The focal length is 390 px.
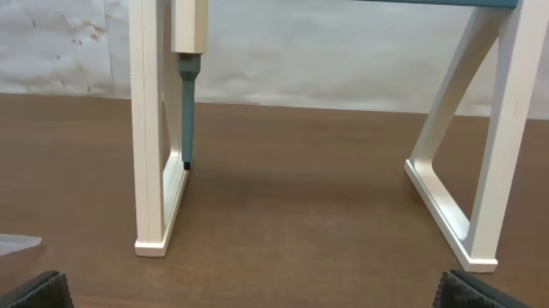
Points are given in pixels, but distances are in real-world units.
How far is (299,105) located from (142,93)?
0.357 m

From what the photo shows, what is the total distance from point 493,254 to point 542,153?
28.6 cm

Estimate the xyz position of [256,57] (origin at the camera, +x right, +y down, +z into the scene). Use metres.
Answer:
(-0.028, -0.145, 0.593)

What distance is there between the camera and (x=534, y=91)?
0.630 meters

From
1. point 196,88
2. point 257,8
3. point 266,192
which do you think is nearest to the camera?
point 266,192

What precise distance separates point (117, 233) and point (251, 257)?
0.412ft

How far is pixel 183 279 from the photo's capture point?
313mm

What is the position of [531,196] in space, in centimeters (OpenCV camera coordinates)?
(28.9, 4.8, 45.6)

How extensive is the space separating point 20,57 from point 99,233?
0.396 meters

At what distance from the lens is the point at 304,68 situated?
0.602 meters

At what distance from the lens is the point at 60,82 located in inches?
23.65

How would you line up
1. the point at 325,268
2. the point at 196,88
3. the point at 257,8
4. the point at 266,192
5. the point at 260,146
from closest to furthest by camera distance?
the point at 325,268
the point at 266,192
the point at 260,146
the point at 257,8
the point at 196,88

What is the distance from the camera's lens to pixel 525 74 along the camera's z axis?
29.2 centimetres

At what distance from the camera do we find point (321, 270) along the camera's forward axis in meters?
0.335

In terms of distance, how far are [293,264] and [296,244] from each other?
0.085ft

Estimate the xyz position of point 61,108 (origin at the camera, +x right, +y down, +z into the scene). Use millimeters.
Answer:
(-321, -69, 572)

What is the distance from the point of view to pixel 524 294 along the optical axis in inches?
12.99

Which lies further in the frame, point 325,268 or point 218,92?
point 218,92

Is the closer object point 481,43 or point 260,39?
point 481,43

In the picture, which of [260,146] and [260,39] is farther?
[260,39]

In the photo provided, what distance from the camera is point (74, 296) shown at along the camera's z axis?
0.949ft

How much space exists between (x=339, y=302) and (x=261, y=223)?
0.109 meters

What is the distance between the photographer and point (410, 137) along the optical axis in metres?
0.564
